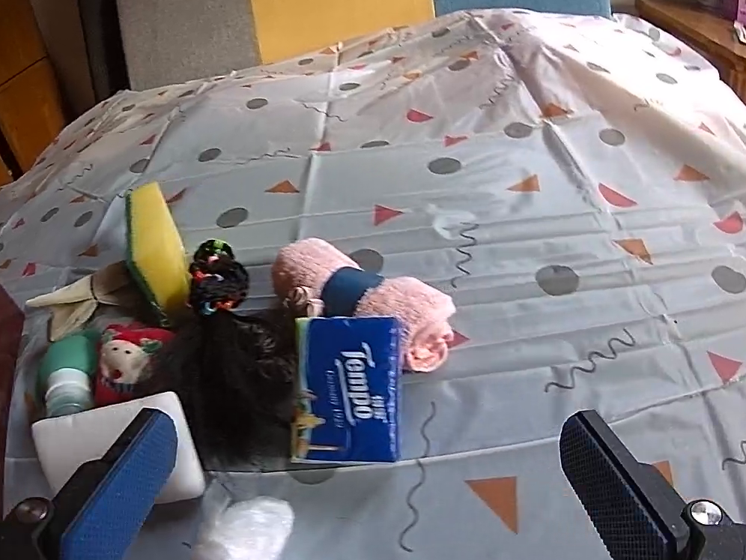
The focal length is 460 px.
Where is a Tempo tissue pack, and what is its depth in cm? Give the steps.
Location: (353, 391)
Edge pixels: (344, 465), (348, 317)
Span in pixels = sqrt((348 - 344)^2 + (465 - 317)^2) = 148 px
Physical span ≈ 7.3 cm
Depth = focal length * physical span / span in pixels = 460 * 7.3 / 148 = 22.7 cm
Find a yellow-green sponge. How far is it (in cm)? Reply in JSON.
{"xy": [158, 249], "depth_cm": 27.7}
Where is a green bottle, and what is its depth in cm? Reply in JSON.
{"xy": [64, 365], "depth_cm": 25.8}
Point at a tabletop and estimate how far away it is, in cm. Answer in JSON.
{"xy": [634, 204], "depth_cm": 33.9}
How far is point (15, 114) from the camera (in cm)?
103.4
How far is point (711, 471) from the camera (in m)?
0.177
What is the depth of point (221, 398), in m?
0.237
